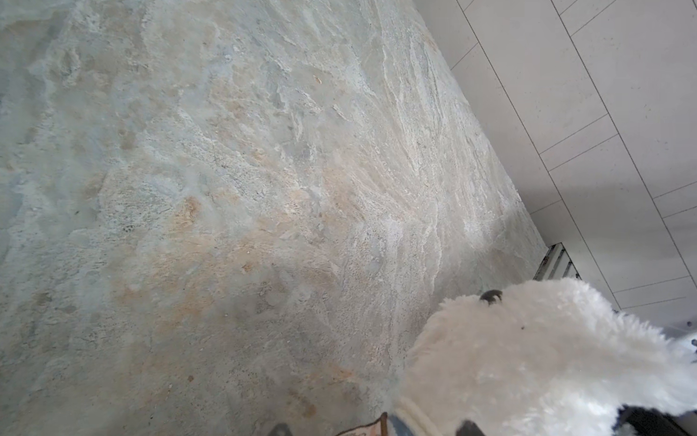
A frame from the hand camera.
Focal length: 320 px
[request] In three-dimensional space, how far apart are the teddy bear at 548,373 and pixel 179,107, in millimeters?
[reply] Approx. 322 millimeters
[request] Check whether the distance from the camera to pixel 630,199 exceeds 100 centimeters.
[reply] No
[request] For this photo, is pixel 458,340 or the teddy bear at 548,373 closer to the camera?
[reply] The teddy bear at 548,373
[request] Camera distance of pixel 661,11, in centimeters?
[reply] Approx. 46.1 centimeters
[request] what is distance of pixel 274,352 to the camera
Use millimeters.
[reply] Approx. 254 millimeters
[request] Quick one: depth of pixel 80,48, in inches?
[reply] Approx. 10.7 inches
